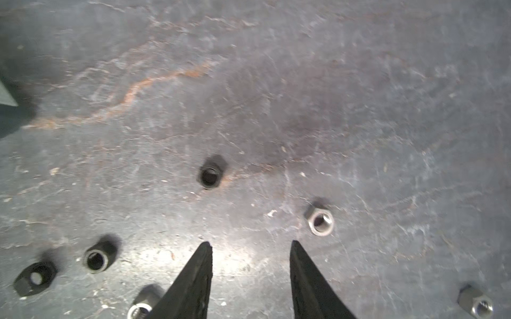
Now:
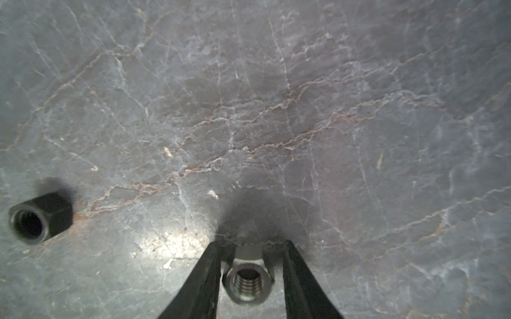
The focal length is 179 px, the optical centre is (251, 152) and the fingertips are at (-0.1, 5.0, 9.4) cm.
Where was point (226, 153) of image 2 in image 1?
[313, 154]
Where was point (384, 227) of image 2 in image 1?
[386, 203]
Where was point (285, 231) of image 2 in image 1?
[337, 199]
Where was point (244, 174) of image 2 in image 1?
[321, 166]
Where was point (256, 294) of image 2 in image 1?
[325, 229]
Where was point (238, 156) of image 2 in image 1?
[319, 156]
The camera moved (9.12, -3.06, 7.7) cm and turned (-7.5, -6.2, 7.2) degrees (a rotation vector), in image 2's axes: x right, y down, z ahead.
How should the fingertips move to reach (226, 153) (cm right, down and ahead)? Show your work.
In image 1: (313, 154)
Lens distortion: small
Without the rotation = (313, 154) rotated by (7.5, 6.2, -7.2) degrees = (335, 121)
Shift in x = 335 - 226 = 109 px
Pixels from centre = 335 - 251 = 84 px
Depth = (focal length × move right - pixels from centre × move ahead) / shift = (179 × 9.12 - 84 × 7.7) / 109 = (1632.48 - 646.8) / 109 = 985.68 / 109 = 9.0 cm
Right of the camera = (x - centre x) × depth / focal length = (226 - 251) × 9.0 / 179 = -1.3 cm
Down from the camera = (y - centre y) × depth / focal length = (153 - 152) × 9.0 / 179 = 0.1 cm
Offset = (right, down, depth) - fingertips = (-1.3, 0.1, 9.0) - (-0.1, 5.0, 9.4) = (-1.2, -4.9, -0.4) cm
Is that point where the fingertips would close? no
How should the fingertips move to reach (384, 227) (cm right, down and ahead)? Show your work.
In image 1: (386, 203)
Lens distortion: small
Without the rotation = (386, 203) rotated by (7.5, 6.2, -7.2) degrees = (420, 163)
Shift in y = 163 - 227 = -64 px
Pixels from centre = 163 - 152 = 11 px
Depth = (focal length × move down - pixels from centre × move ahead) / shift = (179 × (-3.06) - 11 × 7.7) / (-64) = (-547.74 - 84.7) / (-64) = -632.44 / (-64) = 9.9 cm
Right of the camera ≈ 7.4 cm
Down from the camera ≈ 3.9 cm
Offset = (right, down, depth) - fingertips = (7.4, 3.9, 9.9) - (-0.1, 5.0, 9.4) = (7.5, -1.1, 0.5) cm
Is that point where the fingertips would close? no
